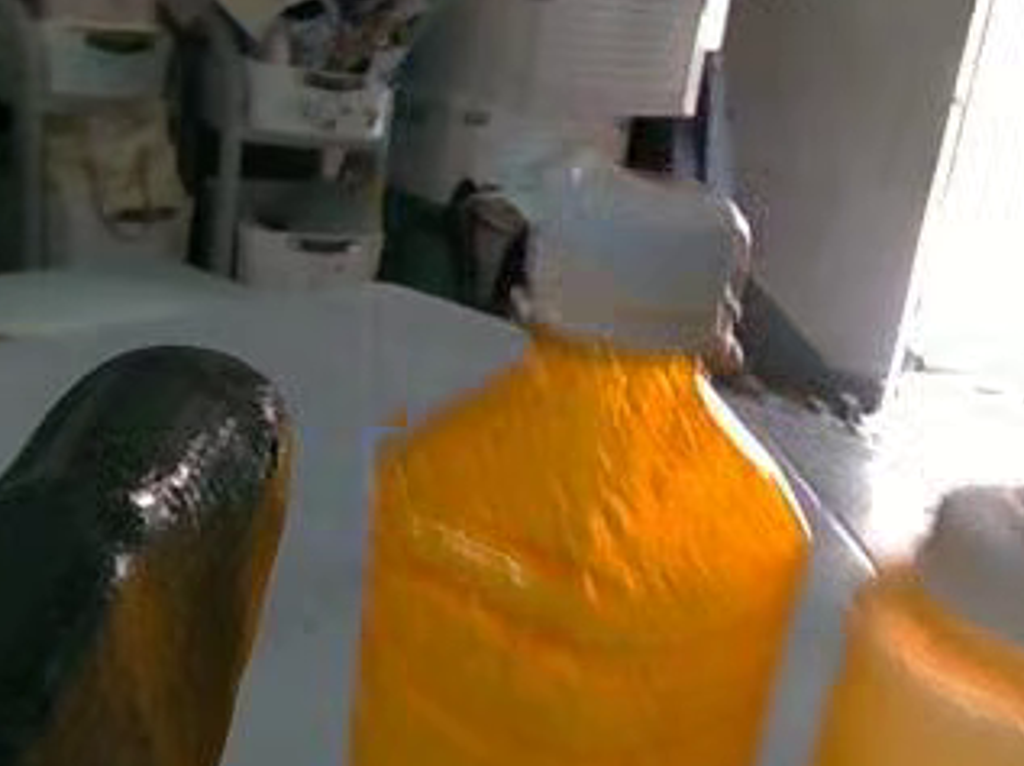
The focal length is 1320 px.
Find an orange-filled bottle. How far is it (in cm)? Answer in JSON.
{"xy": [589, 544], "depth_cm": 17.7}
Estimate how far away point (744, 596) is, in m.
0.183
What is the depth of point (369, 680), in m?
0.197
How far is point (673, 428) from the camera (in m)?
0.185
